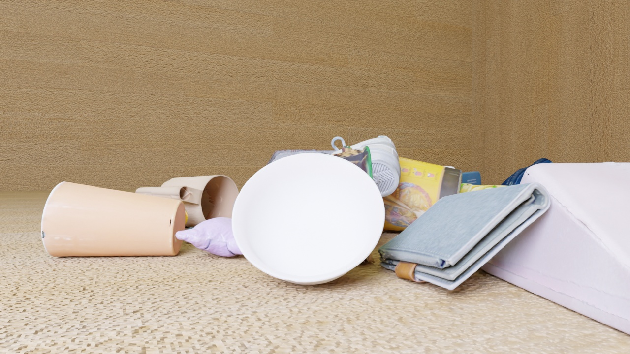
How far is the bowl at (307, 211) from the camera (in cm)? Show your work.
Opposite edges: (231, 219), (384, 219)
True span ≈ 12.7 cm
Span in the image = 384 - 231 = 153 px
Focal length ≈ 450 px
Distance = focal length × true span / span in the image = 450 × 12.7 / 153 = 37.4 cm
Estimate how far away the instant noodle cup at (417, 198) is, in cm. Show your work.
Opposite edges: (384, 229), (461, 171)
True span ≈ 13.6 cm
Span in the image = √((461 - 384)² + (229 - 171)²) = 96 px
Distance = focal length × true span / span in the image = 450 × 13.6 / 96 = 63.8 cm
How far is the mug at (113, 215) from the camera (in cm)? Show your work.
Opposite edges: (41, 219), (185, 219)
True span ≈ 15.1 cm
Span in the image = 185 - 41 = 144 px
Distance = focal length × true span / span in the image = 450 × 15.1 / 144 = 47.2 cm
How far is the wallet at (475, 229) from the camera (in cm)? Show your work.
Opposite edges: (413, 280), (535, 182)
True span ≈ 12.8 cm
Span in the image = √((535 - 413)² + (280 - 182)²) = 156 px
Distance = focal length × true span / span in the image = 450 × 12.8 / 156 = 36.9 cm
